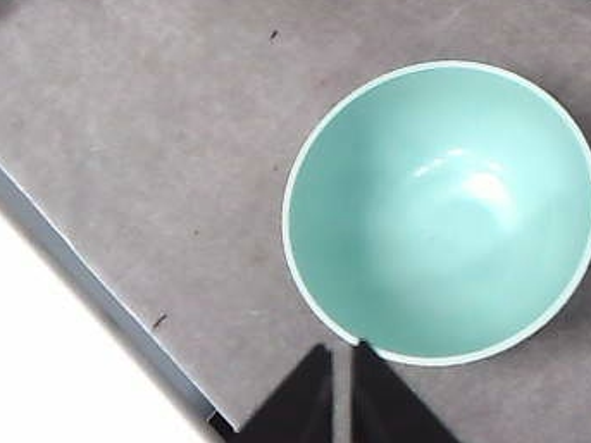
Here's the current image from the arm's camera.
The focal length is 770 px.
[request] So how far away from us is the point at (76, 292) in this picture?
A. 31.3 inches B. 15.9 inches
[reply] B.
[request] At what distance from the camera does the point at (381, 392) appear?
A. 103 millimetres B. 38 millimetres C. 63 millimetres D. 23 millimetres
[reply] A.
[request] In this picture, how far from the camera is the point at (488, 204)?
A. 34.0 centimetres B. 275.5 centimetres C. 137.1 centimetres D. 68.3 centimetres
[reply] A.
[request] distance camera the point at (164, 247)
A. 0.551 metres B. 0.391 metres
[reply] B.
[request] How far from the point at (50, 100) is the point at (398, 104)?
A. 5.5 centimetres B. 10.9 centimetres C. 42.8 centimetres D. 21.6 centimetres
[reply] D.
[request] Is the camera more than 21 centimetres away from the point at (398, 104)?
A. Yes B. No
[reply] A.
